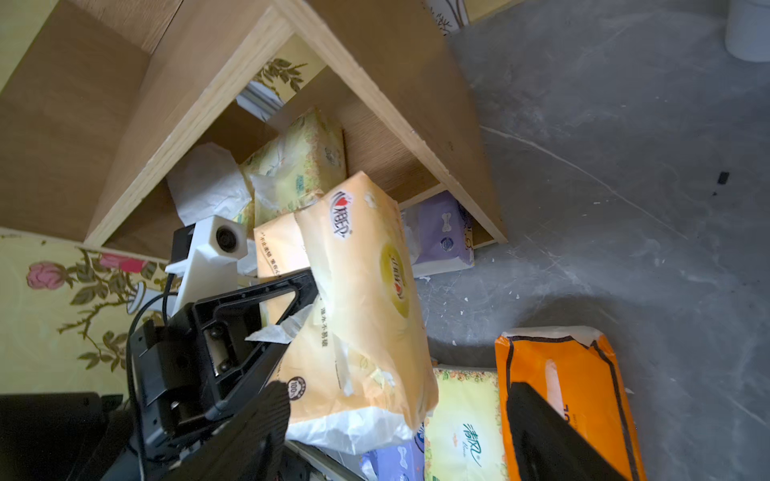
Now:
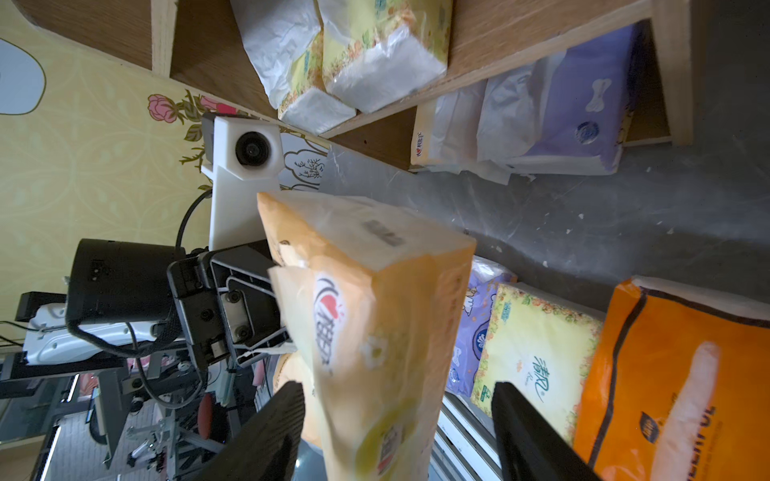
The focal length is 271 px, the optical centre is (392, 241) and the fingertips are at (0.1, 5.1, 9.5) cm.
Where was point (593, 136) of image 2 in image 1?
[451, 245]
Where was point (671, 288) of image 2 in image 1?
[522, 332]
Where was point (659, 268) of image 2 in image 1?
[519, 323]
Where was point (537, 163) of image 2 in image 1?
[425, 268]
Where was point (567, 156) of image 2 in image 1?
[441, 260]
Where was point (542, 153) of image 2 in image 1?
[426, 260]
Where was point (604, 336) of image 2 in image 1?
[500, 383]
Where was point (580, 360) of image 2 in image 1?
[493, 412]
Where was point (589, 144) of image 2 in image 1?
[450, 250]
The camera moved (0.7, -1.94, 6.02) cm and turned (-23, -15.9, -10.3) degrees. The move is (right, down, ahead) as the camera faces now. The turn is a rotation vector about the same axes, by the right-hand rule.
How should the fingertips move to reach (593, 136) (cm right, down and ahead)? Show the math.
In image 1: (451, 245)
Lens distortion: small
With the camera's turn undone = (451, 245) rotated by (23, 15.9, 10.3) degrees = (555, 145)
Disparity in x = 555 - 593 = -38 px
Pixels from centre = 555 - 392 = 163 px
Depth = (focal length × move right - pixels from centre × move ahead) / disparity = (271 × 0.7 - 163 × 6.02) / (-38) = (189.7 - 981.26) / (-38) = -791.56 / (-38) = 20.8 cm
Right of the camera ≈ 15.4 cm
Down from the camera ≈ -7.6 cm
From the fingertips = (right, down, depth) - fingertips = (15.4, -7.6, 20.8) - (0.1, 5.1, 9.5) = (15.3, -12.7, 11.3) cm
Would the fingertips close on that exact spot? no
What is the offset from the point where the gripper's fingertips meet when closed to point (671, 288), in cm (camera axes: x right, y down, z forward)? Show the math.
In image 1: (522, 332)
Lens distortion: small
With the camera's turn undone = (522, 332) rotated by (23, 15.9, 10.3) degrees = (605, 257)
Disparity in x = 605 - 671 = -66 px
Pixels from centre = 605 - 392 = 213 px
Depth = (focal length × move right - pixels from centre × move ahead) / disparity = (271 × 0.7 - 213 × 6.02) / (-66) = (189.7 - 1282.26) / (-66) = -1092.56 / (-66) = 16.6 cm
Right of the camera ≈ 17.1 cm
Down from the camera ≈ 2.7 cm
From the fingertips = (right, down, depth) - fingertips = (17.1, 2.7, 16.6) - (0.1, 5.1, 9.5) = (17.0, -2.4, 7.1) cm
Would the fingertips close on that exact spot? no
